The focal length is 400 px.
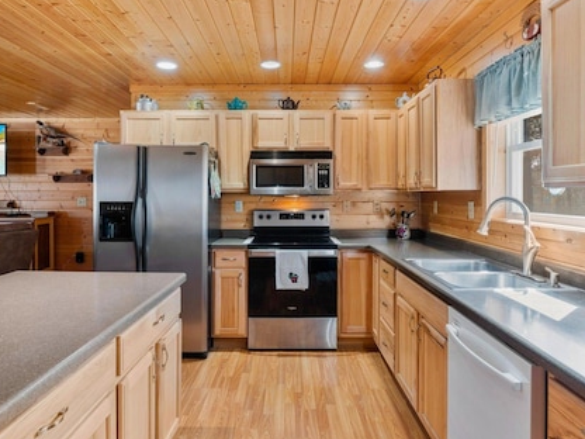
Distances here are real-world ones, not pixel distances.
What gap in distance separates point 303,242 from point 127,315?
244 cm

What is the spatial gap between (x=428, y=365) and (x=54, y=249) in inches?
219

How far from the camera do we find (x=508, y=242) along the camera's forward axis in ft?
8.24

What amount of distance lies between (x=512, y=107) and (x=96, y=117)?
18.4 ft

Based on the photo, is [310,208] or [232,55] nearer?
[232,55]

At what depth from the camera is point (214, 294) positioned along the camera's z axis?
3.45 m

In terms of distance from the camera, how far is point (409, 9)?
2441 mm

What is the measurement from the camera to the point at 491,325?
1.43m

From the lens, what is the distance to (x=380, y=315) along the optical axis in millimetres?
3231

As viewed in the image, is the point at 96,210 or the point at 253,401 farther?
the point at 96,210

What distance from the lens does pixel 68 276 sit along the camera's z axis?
189 cm

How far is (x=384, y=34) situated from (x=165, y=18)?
151 cm

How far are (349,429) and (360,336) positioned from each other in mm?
1163

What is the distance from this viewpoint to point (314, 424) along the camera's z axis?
247 cm

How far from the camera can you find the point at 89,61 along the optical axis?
332 centimetres

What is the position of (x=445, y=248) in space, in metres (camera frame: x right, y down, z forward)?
(1.24, 0.23, 3.41)

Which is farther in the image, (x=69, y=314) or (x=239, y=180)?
(x=239, y=180)

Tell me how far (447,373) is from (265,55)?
2.58 metres

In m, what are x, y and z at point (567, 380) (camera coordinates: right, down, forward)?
(0.68, 0.40, 1.08)

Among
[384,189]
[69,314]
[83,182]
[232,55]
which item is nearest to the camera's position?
[69,314]

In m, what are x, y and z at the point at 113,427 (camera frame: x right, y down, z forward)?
(-0.60, 0.68, 1.35)

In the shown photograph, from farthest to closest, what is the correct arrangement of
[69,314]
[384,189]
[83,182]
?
1. [83,182]
2. [384,189]
3. [69,314]

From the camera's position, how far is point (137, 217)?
10.5 ft
